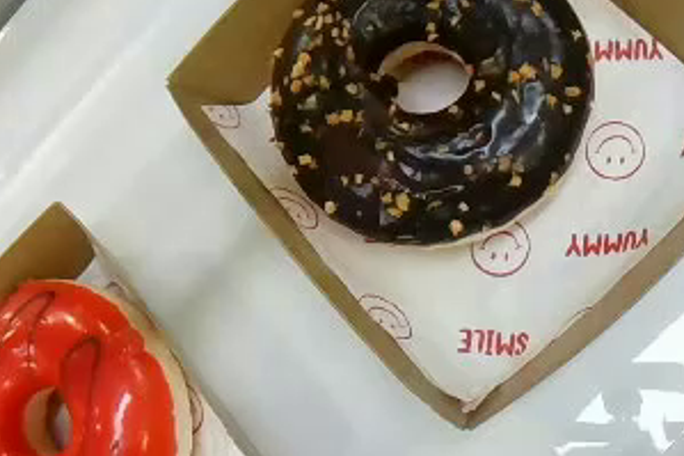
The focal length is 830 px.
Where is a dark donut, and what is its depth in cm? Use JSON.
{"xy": [399, 175], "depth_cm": 22.0}
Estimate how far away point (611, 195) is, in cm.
23.3
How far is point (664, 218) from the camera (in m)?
0.229
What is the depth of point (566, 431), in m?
0.227
